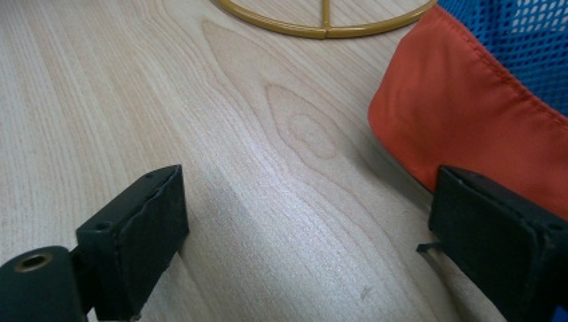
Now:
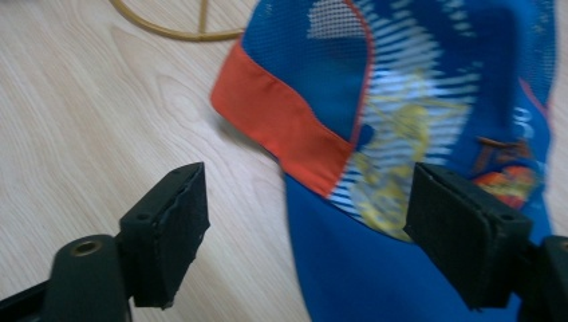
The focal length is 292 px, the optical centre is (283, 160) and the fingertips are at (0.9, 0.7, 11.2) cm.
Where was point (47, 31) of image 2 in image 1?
[122, 26]
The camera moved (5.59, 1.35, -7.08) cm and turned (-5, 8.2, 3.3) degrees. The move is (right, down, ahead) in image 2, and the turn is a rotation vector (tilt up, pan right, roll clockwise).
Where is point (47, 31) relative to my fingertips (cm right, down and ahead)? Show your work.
In image 1: (122, 26)
Lens distortion: small
Without the rotation = (122, 26) rotated by (5, -8.2, -3.3) degrees = (43, -10)
Shift in y = -10 - 31 = -41 px
Pixels from centre = -10 - 160 = -170 px
Depth = (focal length * move down - pixels from centre * move ahead) / shift = (292 * 1.35 - (-170) * (-7.08)) / (-41) = (394.2 - 1203.6) / (-41) = -809.4 / (-41) = 19.7 cm
Right of the camera ≈ -16.1 cm
Down from the camera ≈ -8.8 cm
From the fingertips = (right, down, depth) - fingertips = (-16.1, -8.8, 19.7) - (0.9, 0.7, 11.2) = (-17.0, -9.5, 8.5) cm
Is that point where the fingertips would close? no
